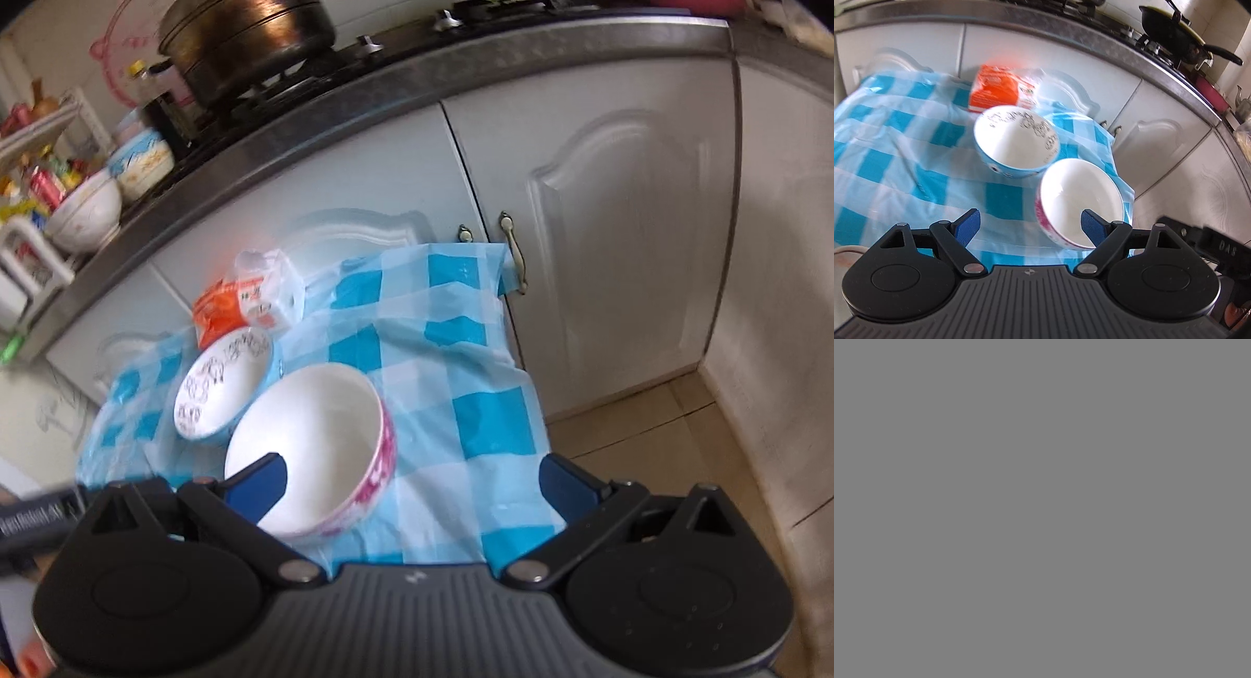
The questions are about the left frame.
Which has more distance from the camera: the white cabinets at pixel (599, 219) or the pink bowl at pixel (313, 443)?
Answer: The white cabinets is deeper.
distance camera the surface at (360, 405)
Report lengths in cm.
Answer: It's 23.9 cm away.
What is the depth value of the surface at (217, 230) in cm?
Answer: 37.6 cm, roughly.
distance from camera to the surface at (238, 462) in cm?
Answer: The surface at (238, 462) sits about 23.4 cm away.
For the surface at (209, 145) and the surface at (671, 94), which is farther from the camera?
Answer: the surface at (209, 145)
